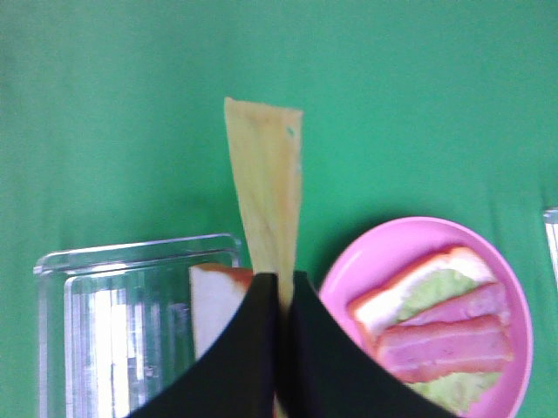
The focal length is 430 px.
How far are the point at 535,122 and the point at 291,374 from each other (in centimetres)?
47.6

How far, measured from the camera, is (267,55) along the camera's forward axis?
39.9 centimetres

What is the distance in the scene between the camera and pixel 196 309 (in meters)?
0.331

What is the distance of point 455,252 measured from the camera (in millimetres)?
389

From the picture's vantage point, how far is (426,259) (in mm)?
387

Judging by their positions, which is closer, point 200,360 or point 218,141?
point 200,360

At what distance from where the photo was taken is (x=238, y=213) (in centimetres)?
37.0

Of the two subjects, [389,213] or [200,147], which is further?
[389,213]

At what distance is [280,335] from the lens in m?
0.104

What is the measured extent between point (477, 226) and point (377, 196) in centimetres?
11.0

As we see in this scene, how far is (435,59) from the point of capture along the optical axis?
0.445 meters

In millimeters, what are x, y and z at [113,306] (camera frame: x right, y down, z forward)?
(-126, 90, 334)

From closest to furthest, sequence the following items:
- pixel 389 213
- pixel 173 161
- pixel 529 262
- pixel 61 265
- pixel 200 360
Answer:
pixel 200 360, pixel 61 265, pixel 173 161, pixel 389 213, pixel 529 262

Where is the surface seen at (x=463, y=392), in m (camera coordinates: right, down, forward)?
(0.157, 0.171, 0.367)

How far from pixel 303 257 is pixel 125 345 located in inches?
6.24

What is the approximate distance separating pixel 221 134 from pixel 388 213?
0.564ft

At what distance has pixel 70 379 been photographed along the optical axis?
319 mm

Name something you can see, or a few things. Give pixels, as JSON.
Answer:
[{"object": "thin yellow cheese square", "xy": [266, 186]}]
